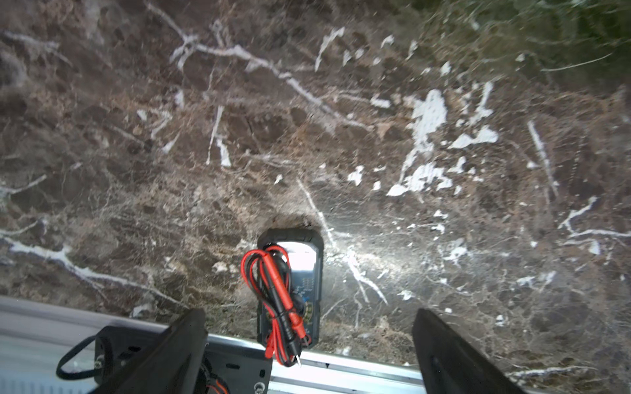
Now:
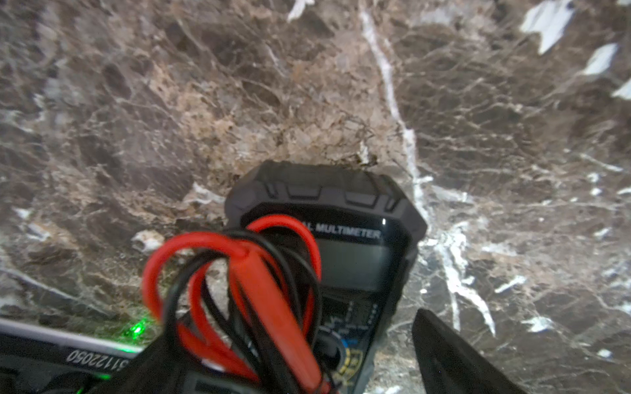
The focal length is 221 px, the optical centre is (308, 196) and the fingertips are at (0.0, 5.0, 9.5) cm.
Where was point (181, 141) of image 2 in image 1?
[237, 223]
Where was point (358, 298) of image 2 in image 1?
[306, 277]
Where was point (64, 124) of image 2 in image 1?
[194, 221]
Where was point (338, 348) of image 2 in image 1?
[302, 302]
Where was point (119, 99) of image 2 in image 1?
[216, 211]
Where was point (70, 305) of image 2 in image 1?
[175, 307]
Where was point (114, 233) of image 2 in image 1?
[204, 265]
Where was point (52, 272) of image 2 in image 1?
[171, 288]
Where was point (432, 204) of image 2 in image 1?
[336, 239]
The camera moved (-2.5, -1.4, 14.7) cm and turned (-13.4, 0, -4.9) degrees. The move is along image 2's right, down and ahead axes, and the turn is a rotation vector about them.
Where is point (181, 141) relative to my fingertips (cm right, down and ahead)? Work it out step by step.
In image 1: (237, 223)
Lens distortion: small
Corrected for the turn = (237, 223) rotated by (13.4, 0, 4.9) degrees = (237, 165)
Shift in x = 237 - 181 = 56 px
Pixels from centre = 237 - 308 = -71 px
Depth = (focal length * move right - pixels from centre * move ahead) / shift = (221 * (-2.5) - (-71) * 14.7) / 56 = (-552.5 - (-1043.7)) / 56 = 491.2 / 56 = 8.8 cm
Right of the camera ~ -5.1 cm
Down from the camera ~ -2.0 cm
From the fingertips = (right, down, depth) - fingertips = (-5.1, -2.0, 8.8) - (0.0, 5.0, 9.5) = (-5.1, -7.0, -0.7) cm
Between the fingers? no
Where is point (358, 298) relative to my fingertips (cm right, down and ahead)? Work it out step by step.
In image 1: (306, 277)
Lens distortion: small, but non-square pixels can throw off triangulation
Depth by eye ~ 7.9 cm
Right of the camera ~ 1.8 cm
Down from the camera ~ 3.4 cm
From the fingertips = (right, down, depth) - fingertips = (1.8, 3.4, 7.9) - (0.0, 5.0, 9.5) = (1.8, -1.6, -1.6) cm
Between the fingers? no
